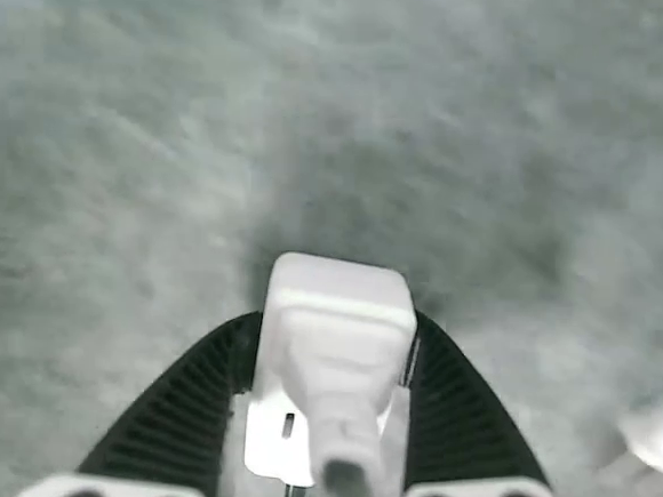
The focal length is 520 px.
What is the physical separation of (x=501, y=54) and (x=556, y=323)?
0.070m

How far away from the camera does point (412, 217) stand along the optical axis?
4.82 inches

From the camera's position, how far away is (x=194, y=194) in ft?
0.400

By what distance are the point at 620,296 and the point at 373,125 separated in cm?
7.6

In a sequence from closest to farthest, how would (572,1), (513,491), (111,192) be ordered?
1. (513,491)
2. (572,1)
3. (111,192)

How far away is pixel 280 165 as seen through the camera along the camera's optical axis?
0.117m

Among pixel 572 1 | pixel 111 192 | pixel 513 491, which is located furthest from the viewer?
pixel 111 192

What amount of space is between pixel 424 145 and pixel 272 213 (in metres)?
0.039

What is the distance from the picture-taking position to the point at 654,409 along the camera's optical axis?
0.144m

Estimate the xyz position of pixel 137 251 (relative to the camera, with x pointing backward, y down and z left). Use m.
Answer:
(-0.130, 0.001, 0.048)

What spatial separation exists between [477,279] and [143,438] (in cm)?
8.3

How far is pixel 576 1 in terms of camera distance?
0.098 meters

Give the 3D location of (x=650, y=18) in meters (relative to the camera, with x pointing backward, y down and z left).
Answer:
(-0.099, -0.044, -0.061)

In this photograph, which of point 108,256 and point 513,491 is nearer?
point 513,491

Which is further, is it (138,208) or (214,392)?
(138,208)

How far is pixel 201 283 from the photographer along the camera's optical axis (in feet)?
0.438

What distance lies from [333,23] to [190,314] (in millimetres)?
81

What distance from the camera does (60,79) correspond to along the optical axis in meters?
0.110

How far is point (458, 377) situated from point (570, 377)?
5.7cm

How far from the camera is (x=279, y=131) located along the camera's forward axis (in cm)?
11.3

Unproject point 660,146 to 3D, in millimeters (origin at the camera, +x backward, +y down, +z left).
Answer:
(-112, -22, -71)

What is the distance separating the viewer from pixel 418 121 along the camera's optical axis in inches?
4.38

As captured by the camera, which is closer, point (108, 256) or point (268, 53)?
point (268, 53)
